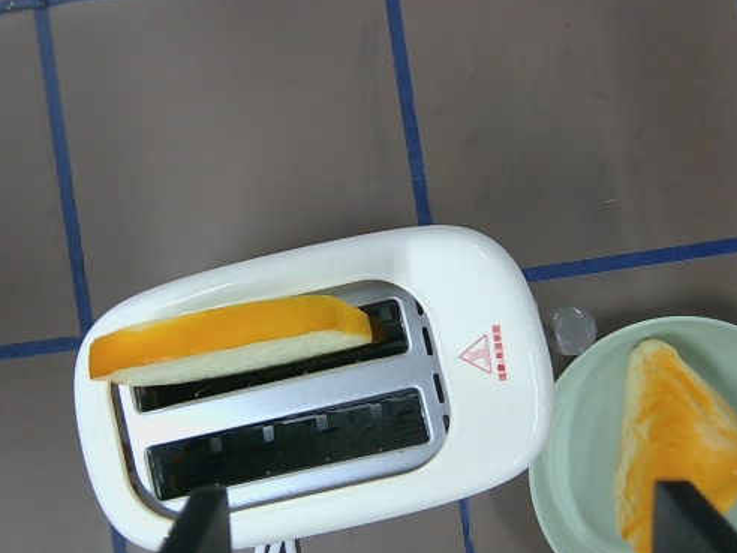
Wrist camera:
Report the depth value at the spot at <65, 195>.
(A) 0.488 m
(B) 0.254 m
(A) 0.488 m
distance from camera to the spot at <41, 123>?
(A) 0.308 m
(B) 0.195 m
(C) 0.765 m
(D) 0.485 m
(D) 0.485 m
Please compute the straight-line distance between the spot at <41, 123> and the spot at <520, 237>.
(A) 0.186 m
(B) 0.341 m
(B) 0.341 m
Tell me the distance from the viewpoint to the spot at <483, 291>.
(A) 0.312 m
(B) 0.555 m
(A) 0.312 m
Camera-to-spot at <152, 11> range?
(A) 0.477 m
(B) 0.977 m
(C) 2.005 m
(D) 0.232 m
(A) 0.477 m
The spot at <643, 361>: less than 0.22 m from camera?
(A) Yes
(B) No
(B) No
